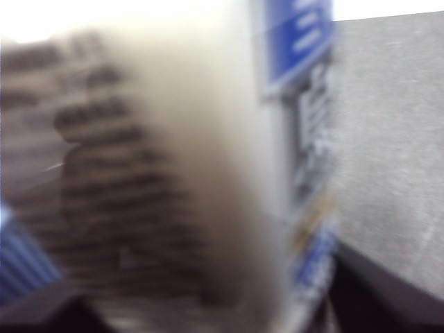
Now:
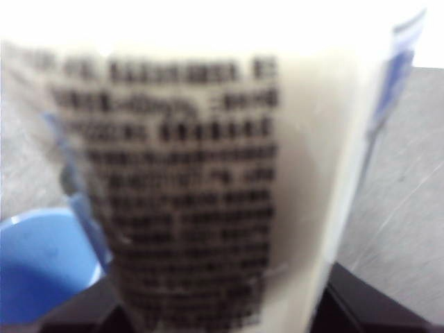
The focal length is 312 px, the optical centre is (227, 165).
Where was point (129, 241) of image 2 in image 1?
moved
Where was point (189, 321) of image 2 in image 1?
moved
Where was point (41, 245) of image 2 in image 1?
out of view
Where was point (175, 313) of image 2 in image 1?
moved
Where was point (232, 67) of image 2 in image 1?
moved
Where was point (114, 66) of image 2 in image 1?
out of view
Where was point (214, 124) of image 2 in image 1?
moved
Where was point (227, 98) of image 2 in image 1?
moved
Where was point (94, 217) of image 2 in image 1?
moved
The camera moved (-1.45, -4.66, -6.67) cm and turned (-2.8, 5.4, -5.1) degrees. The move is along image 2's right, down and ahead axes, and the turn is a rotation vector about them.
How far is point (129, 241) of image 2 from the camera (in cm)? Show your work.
In image 1: it moved, so can't triangulate
Depth ≈ 4.7 cm
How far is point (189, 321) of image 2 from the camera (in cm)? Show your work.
In image 1: it moved, so can't triangulate
Depth ≈ 5.0 cm
